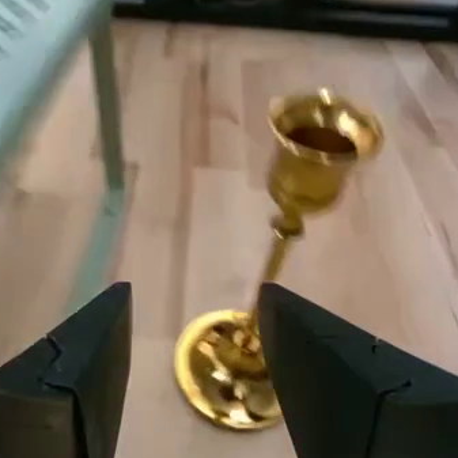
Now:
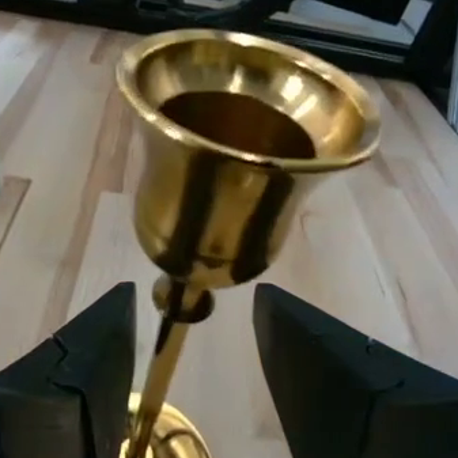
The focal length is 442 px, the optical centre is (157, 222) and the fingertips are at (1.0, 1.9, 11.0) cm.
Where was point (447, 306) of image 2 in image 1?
out of view
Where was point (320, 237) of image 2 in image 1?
[373, 189]
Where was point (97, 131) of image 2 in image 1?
[179, 118]
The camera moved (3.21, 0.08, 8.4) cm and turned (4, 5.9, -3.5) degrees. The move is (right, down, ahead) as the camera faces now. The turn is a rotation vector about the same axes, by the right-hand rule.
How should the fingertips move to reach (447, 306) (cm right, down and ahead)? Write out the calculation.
In image 1: out of view, so can't triangulate
Depth by eye ≈ 27.1 cm
Right of the camera ≈ 18.0 cm
Down from the camera ≈ 5.2 cm
From the fingertips = (right, down, depth) - fingertips = (18.0, 5.2, 27.1) - (1.0, 1.9, 11.0) = (17.0, 3.3, 16.1) cm
If I closed now, would that point be between the fingertips? no
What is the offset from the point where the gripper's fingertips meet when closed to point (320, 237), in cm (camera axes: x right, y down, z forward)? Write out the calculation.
In image 1: (373, 189)
Lens distortion: small
Corrected for the turn = (373, 189) rotated by (-4, -5.9, 3.5) degrees = (319, 232)
Parallax in y = 232 - 237 = -5 px, too small to triangulate
Depth by eye ≈ 30.0 cm
Right of the camera = (x - centre x) × depth / focal length = (320 - 157) × 30.0 / 442 = 11.1 cm
Down from the camera = (y - centre y) × depth / focal length = (237 - 222) × 30.0 / 442 = 1.0 cm
From the fingertips = (right, down, depth) - fingertips = (11.1, 1.0, 30.0) - (1.0, 1.9, 11.0) = (10.1, -0.9, 19.0) cm
If I closed now, would that point be between the fingertips? no
